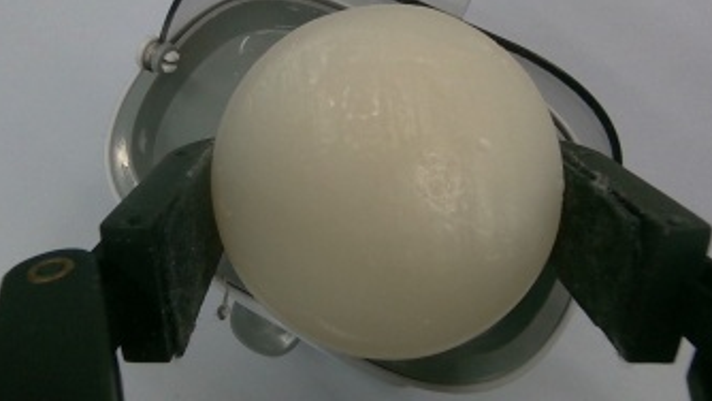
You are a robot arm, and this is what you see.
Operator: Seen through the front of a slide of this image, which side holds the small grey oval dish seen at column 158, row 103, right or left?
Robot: left
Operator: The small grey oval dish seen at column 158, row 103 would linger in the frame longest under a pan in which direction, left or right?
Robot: left
